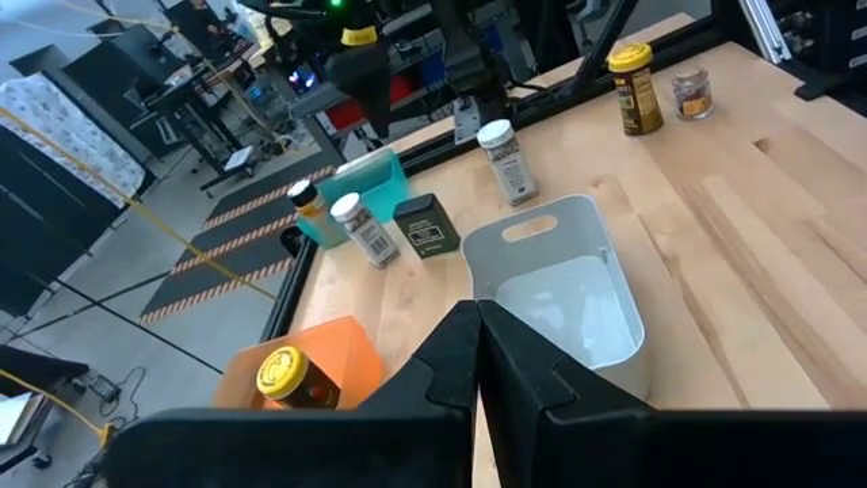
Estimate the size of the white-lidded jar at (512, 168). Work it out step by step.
True size ~ 11.2 cm
Endpoints: (489, 122), (527, 199)
Size in pixels = sqrt((527 - 489)**2 + (199 - 122)**2) = 86 px
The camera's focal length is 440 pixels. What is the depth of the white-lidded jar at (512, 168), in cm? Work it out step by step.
Depth = focal length * true size / size in pixels = 440 * 11.2 / 86 = 57.3 cm
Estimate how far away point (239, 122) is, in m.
4.667
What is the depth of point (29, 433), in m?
2.309
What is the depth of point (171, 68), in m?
3.626
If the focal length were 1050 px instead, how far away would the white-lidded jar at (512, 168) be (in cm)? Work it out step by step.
Depth = focal length * true size / size in pixels = 1050 * 11.2 / 86 = 136.7 cm
